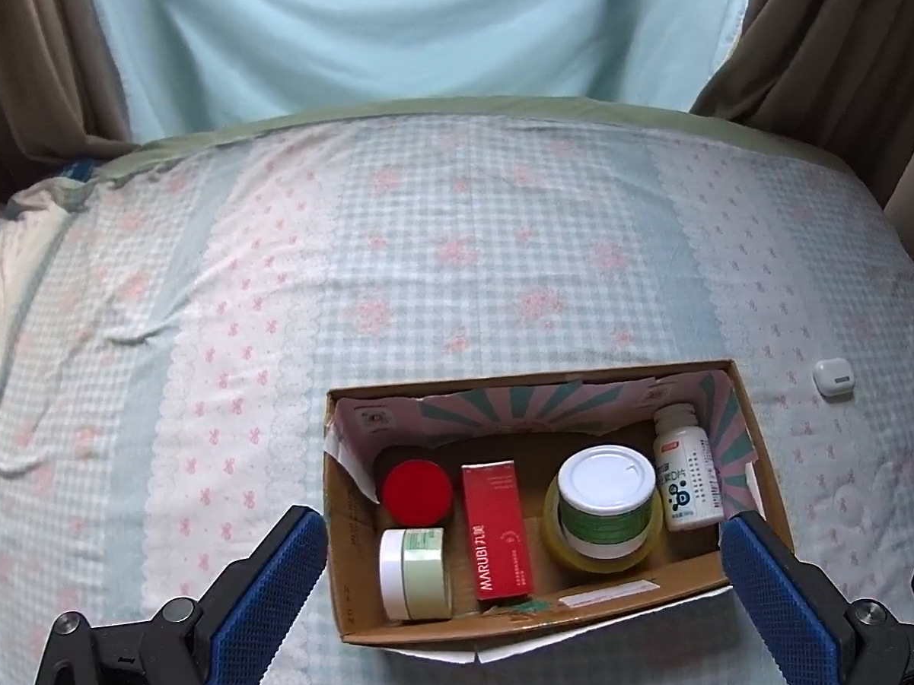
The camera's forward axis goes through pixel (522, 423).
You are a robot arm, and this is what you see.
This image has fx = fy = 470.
- Where is the white lid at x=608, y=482 located with respect to the camera? Answer as x, y, z in centimeters, with axes x right, y up, z backward.
= (5.6, -7.1, -32.0)
